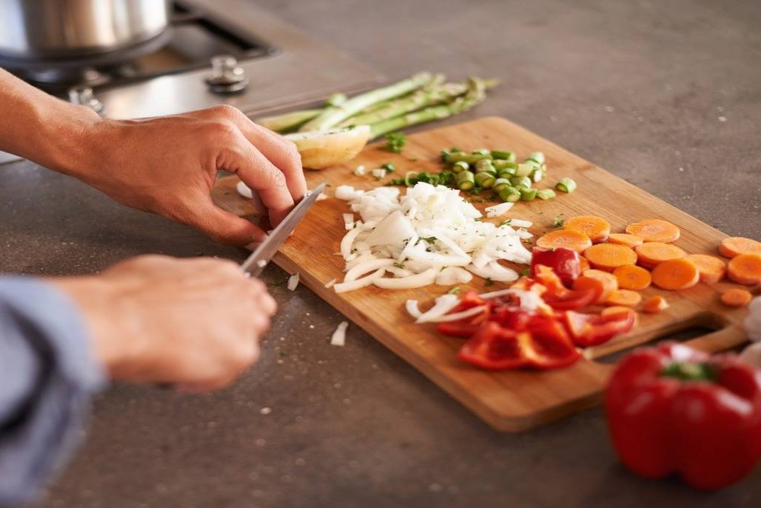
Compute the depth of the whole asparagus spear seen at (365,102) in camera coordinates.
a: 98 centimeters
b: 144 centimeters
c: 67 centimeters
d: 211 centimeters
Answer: b
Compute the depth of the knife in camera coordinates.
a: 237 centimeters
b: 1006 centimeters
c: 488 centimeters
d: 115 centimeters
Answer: d
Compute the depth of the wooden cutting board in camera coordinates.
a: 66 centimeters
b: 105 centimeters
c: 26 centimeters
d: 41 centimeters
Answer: b
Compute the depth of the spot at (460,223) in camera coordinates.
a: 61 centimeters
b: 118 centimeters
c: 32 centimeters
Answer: b
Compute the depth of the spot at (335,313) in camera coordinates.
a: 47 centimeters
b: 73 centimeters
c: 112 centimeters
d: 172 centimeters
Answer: c
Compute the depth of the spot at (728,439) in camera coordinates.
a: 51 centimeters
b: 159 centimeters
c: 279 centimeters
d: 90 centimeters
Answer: d
